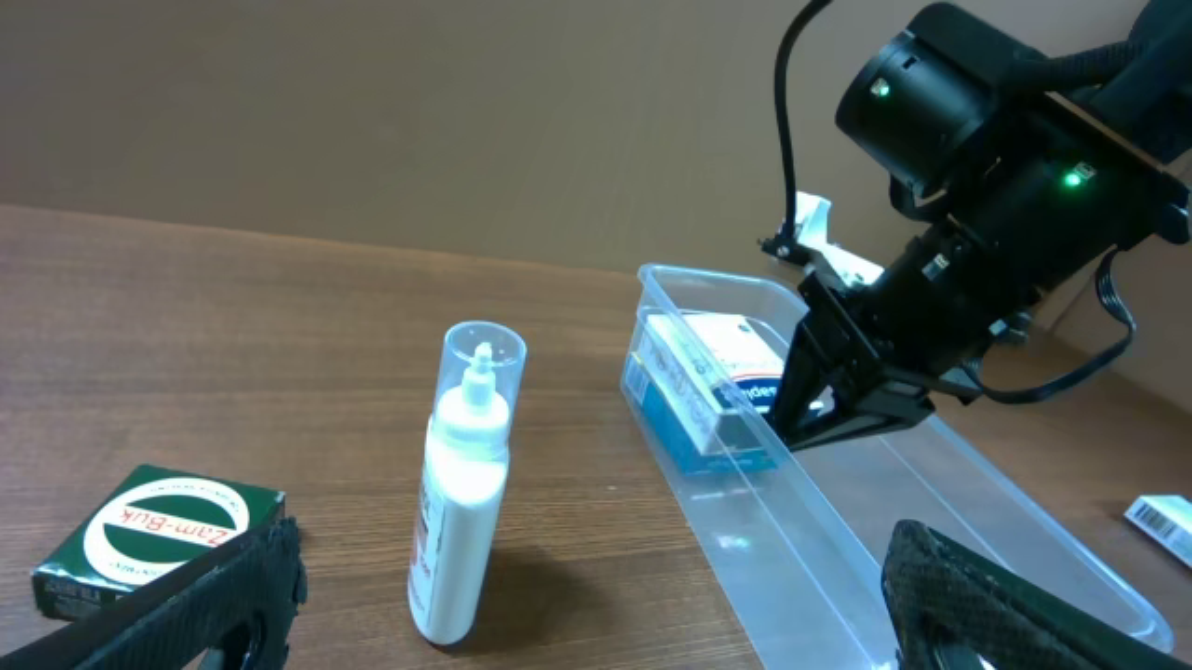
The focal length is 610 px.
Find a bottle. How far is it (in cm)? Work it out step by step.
Pixel: (466, 466)
Opposite edges: (423, 477), (503, 489)
Apparent span = sqrt((503 - 423)**2 + (489 - 477)**2) = 81 px
Physical span ~ 2.9 cm
Depth = focal length * physical span / apparent span = 610 * 2.9 / 81 = 21.8 cm
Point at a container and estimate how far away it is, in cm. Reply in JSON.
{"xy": [792, 520], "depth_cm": 27.1}
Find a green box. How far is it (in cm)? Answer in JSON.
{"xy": [172, 512], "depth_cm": 25.3}
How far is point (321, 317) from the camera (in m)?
0.456
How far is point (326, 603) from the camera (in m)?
0.264
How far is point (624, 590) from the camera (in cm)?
31.0
